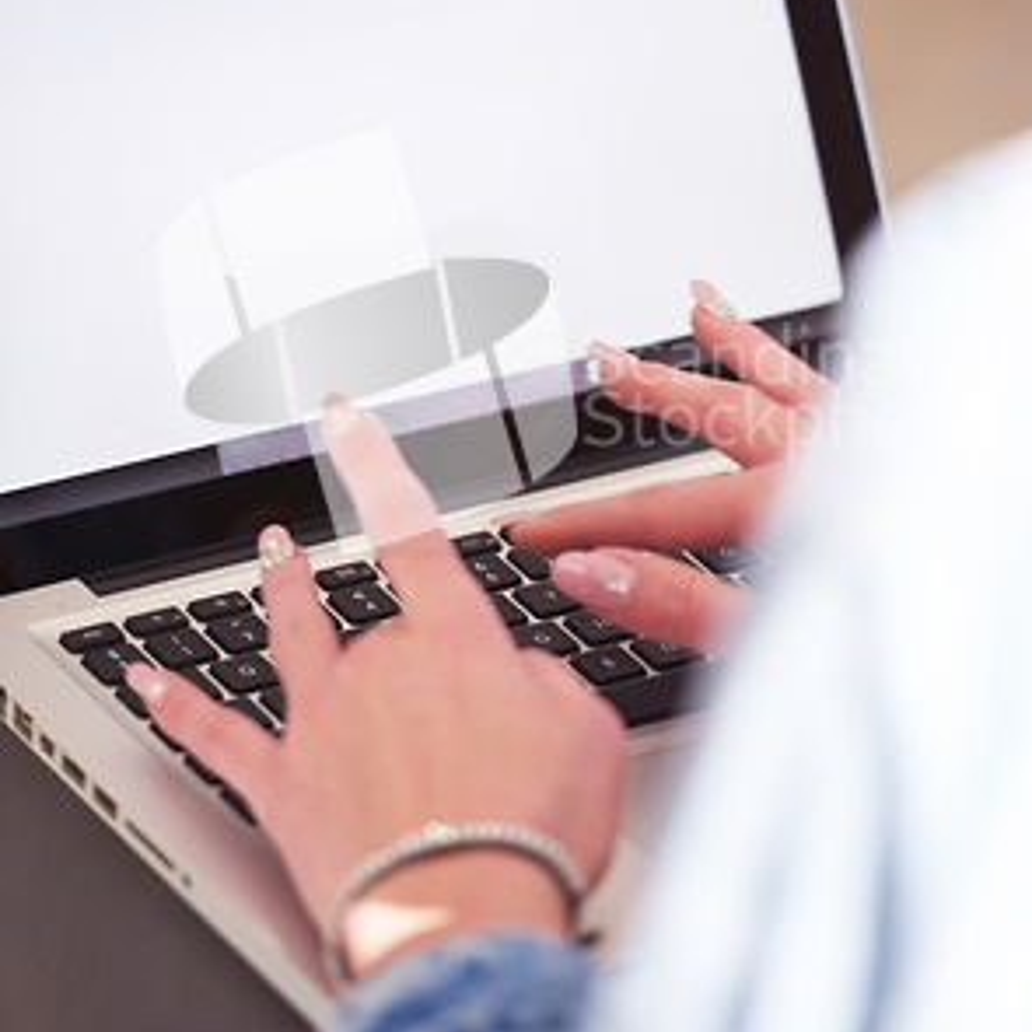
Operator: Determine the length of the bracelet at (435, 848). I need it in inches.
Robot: I'd say 2.3 in.
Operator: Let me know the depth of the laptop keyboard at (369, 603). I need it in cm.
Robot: Roughly 77.3 cm from the viewpoint.
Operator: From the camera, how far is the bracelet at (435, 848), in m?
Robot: Around 0.579 m.
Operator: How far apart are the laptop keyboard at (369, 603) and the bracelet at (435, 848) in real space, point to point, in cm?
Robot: Looks like 20.0 cm.
